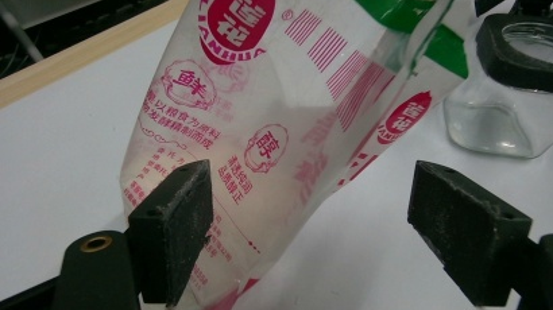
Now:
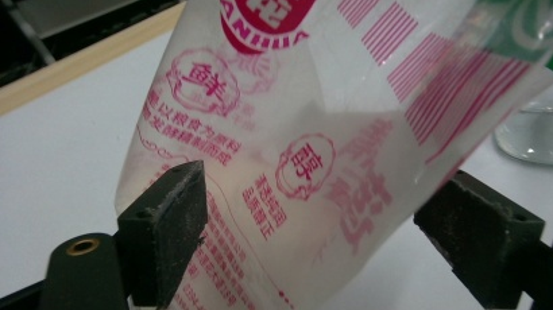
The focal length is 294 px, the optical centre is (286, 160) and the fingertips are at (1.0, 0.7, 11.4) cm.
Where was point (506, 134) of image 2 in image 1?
[458, 127]
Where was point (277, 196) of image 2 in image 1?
[245, 171]
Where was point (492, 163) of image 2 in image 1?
[445, 152]
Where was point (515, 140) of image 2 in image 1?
[465, 133]
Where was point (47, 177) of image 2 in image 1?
[50, 165]
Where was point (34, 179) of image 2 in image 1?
[37, 168]
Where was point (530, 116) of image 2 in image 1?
[480, 111]
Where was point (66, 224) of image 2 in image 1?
[71, 206]
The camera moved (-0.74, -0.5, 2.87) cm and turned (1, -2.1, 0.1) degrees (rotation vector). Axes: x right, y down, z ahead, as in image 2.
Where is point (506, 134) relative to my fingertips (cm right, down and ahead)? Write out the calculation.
Same point in image 1: (458, 127)
Lens distortion: small
Corrected for the turn = (458, 127) rotated by (-1, 2.1, -0.1) degrees = (472, 131)
Parallax in x = 472 − 506 = -34 px
Pixels from centre = 472 − 286 = 186 px
Depth = (focal length × move right − pixels from centre × move ahead) ÷ parallax = (294 × (-0.74) − 186 × 2.87) ÷ (-34) = (-217.56 − 533.82) ÷ (-34) = -751.38 ÷ (-34) = 22.1 cm
Right of the camera ≈ 16.8 cm
Down from the camera ≈ -2.0 cm
From the fingertips = (right, down, depth) − fingertips = (16.8, -2.0, 22.1) − (1.0, 0.7, 11.4) = (15.8, -2.7, 10.7) cm
Between the fingers? no
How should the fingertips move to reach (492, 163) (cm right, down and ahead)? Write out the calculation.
Same point in image 1: (445, 152)
Lens distortion: small
Corrected for the turn = (445, 152) rotated by (-1, 2.1, -0.1) degrees = (459, 157)
Parallax in x = 459 − 492 = -33 px
Pixels from centre = 459 − 286 = 173 px
Depth = (focal length × move right − pixels from centre × move ahead) ÷ parallax = (294 × (-0.74) − 173 × 2.87) ÷ (-33) = (-217.56 − 496.51) ÷ (-33) = -714.07 ÷ (-33) = 21.6 cm
Right of the camera ≈ 15.3 cm
Down from the camera ≈ 0.2 cm
From the fingertips = (right, down, depth) − fingertips = (15.3, 0.2, 21.6) − (1.0, 0.7, 11.4) = (14.3, -0.5, 10.2) cm
Between the fingers? no
